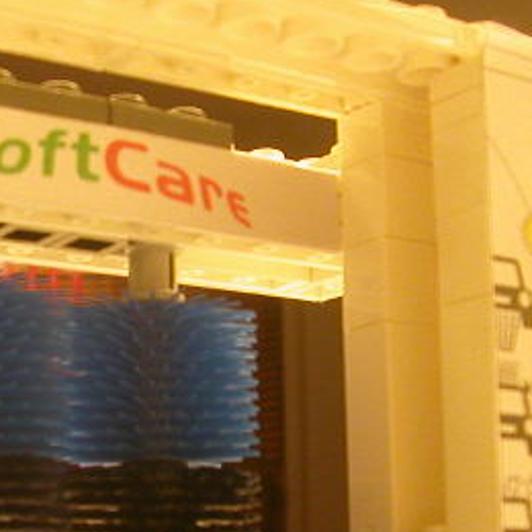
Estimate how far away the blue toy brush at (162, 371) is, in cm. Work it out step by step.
Opposite edges: (69, 381), (258, 381)
True size parallel to the image plane ≈ 2.2 cm
Apparent size = 258 - 69 = 189 px
Focal length ≈ 1400 px
Distance from the camera = focal length · true size / apparent size = 1400 · 2.2 / 189 = 16.3 cm
